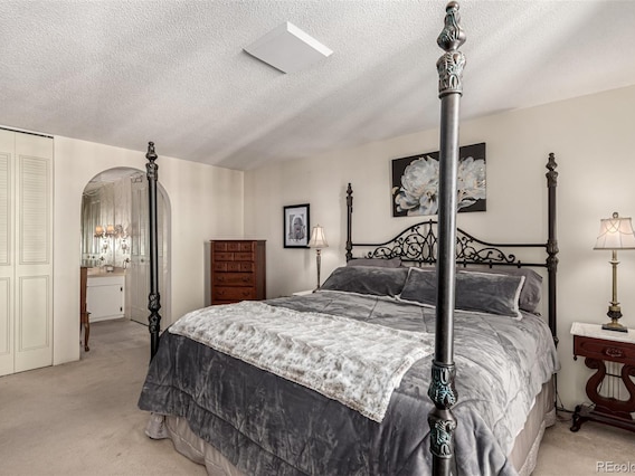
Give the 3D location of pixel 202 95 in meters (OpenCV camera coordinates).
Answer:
(-0.89, -1.10, 2.80)

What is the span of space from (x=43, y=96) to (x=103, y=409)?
248cm

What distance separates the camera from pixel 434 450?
113cm

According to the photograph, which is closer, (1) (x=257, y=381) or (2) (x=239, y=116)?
(1) (x=257, y=381)

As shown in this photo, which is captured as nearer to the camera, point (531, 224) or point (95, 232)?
point (531, 224)

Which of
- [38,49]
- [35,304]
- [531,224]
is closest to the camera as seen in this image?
[38,49]

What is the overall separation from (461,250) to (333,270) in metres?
1.41

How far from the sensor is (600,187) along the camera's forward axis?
109 inches

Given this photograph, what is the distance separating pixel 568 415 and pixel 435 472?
2385 mm

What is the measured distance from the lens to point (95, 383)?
3290 millimetres

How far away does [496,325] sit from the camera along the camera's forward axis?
2.24 metres

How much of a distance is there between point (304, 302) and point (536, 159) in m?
2.27

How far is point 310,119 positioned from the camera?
3361mm

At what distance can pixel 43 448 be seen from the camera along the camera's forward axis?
89.1 inches

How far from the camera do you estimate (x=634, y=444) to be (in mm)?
2387

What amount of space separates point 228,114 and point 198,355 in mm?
2100

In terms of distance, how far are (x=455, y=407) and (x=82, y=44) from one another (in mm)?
2613

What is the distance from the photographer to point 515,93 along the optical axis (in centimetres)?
279

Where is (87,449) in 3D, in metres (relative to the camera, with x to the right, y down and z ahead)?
(-1.45, 1.33, 2.26)

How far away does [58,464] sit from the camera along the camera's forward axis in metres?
2.11

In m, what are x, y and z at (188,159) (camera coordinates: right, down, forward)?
(-1.75, -1.07, 4.89)

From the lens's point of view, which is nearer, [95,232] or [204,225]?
[204,225]

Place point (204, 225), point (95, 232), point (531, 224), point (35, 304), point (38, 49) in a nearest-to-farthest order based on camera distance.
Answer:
1. point (38, 49)
2. point (531, 224)
3. point (35, 304)
4. point (204, 225)
5. point (95, 232)
